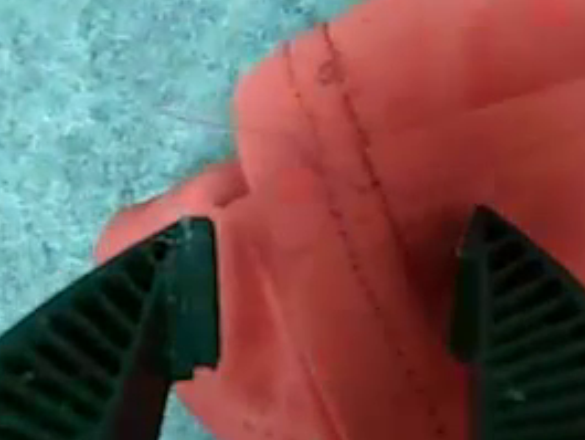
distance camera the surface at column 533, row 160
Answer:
15.0 centimeters
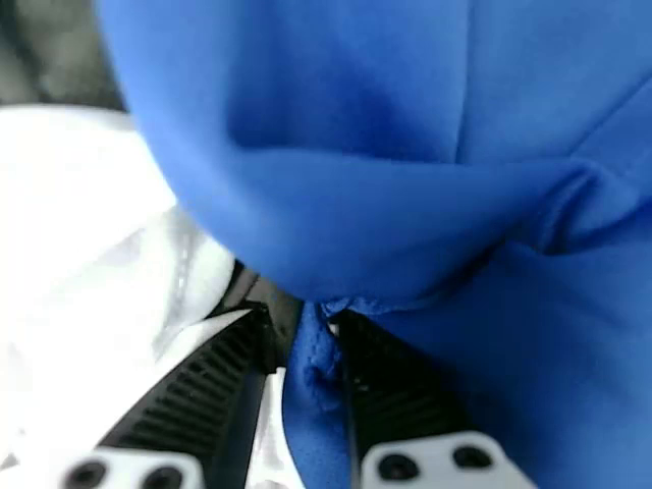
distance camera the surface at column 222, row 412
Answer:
8.8 centimeters
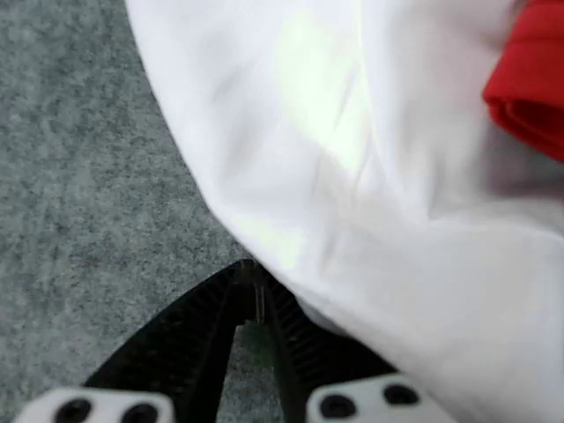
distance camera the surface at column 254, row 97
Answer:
12.7 centimeters
